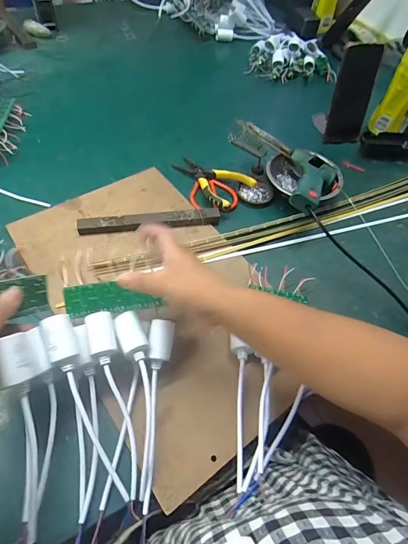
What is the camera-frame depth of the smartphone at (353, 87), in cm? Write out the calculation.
Edge pixels: (366, 43), (337, 144)
Actual size across the view ≈ 19.5 cm
Size in pixels = √((366 - 337)² + (144 - 43)²) = 105 px
Focal length ≈ 330 px
Depth = focal length × actual size / size in pixels = 330 × 19.5 / 105 = 61.3 cm
